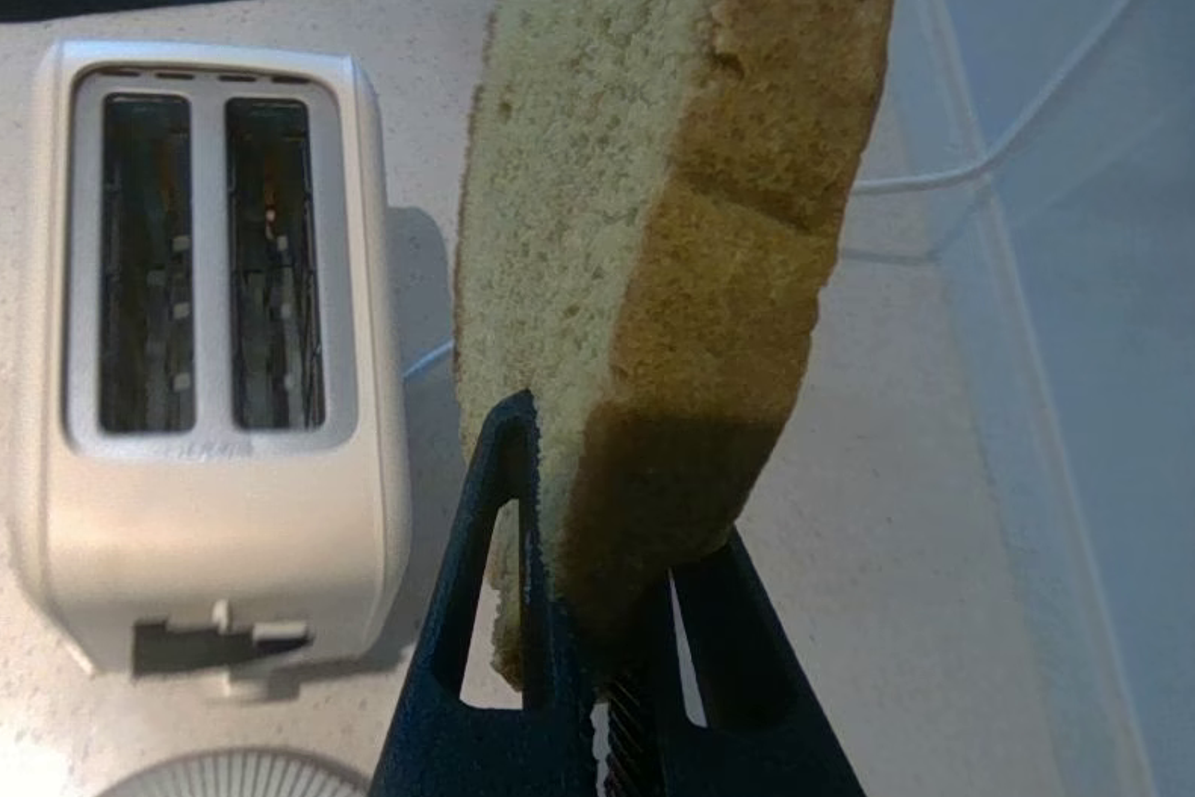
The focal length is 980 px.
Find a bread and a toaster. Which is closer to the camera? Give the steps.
Bread: pixel (701, 254), depth ≈ 7.5 cm
Toaster: pixel (211, 474), depth ≈ 29.1 cm
Depths: 7.5 < 29.1
Answer: bread
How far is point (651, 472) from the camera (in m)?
0.081
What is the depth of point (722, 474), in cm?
8.2
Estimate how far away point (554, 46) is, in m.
0.118
